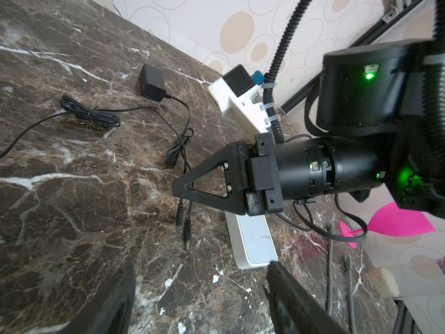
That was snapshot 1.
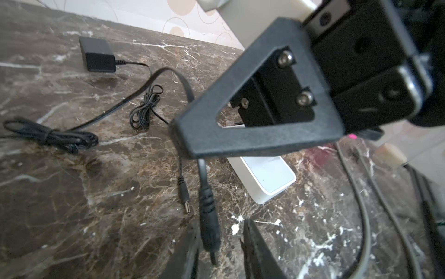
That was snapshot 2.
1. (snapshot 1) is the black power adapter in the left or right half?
left
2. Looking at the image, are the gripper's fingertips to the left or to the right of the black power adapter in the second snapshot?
right
